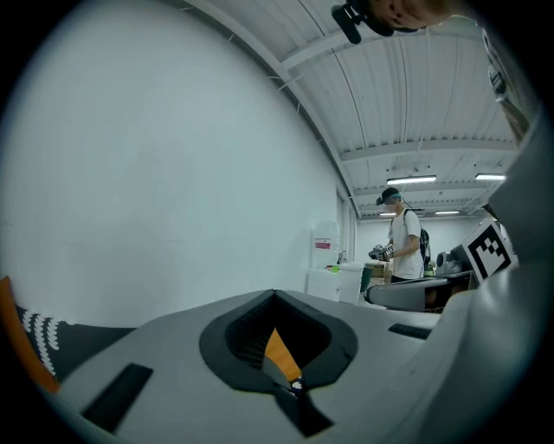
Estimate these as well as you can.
**Question:** Is the spot at (x=347, y=168) less than 1000 mm out from the lens?
**Answer:** No

**Question:** The spot at (x=232, y=215) vs the spot at (x=187, y=194): is the first one farther from the camera?
**Answer:** Yes

**Question:** how far away is the spot at (x=313, y=118) from the spot at (x=318, y=107)
Tell me briefly.
**Answer:** Looks like 233 mm.

**Question:** Which is farther from the spot the photo was taken from, the spot at (x=279, y=153) or the spot at (x=318, y=107)? Answer in a sentence.
**Answer:** The spot at (x=318, y=107) is the more distant one.

**Question:** Is it the spot at (x=275, y=133) or the spot at (x=313, y=118) that's closer to the camera? Answer in a sentence.
**Answer:** The closer one is the spot at (x=275, y=133).

**Question:** How far is the spot at (x=187, y=194) located from the spot at (x=275, y=133)? Tell me briefly.
**Answer:** Looks like 942 mm.

